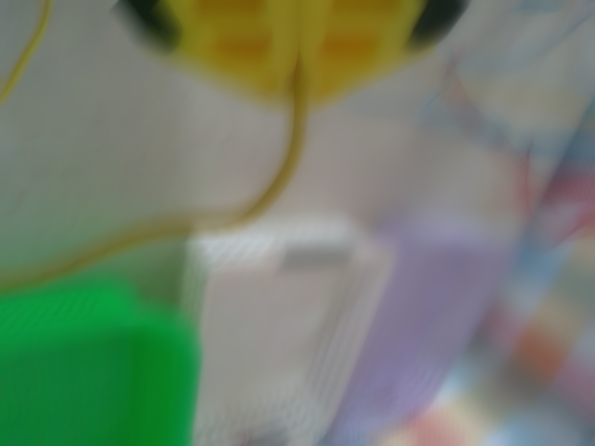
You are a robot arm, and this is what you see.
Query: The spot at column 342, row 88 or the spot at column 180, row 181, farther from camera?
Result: The spot at column 180, row 181
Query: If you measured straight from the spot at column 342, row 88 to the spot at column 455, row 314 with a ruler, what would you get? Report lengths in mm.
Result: 641 mm
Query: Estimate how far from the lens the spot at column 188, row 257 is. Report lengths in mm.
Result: 330 mm
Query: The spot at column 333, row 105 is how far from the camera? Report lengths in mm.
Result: 361 mm
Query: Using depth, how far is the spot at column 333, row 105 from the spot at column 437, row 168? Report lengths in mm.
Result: 208 mm
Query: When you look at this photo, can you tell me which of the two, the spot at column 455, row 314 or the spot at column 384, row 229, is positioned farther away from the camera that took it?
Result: The spot at column 455, row 314
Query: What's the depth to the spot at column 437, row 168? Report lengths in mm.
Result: 496 mm
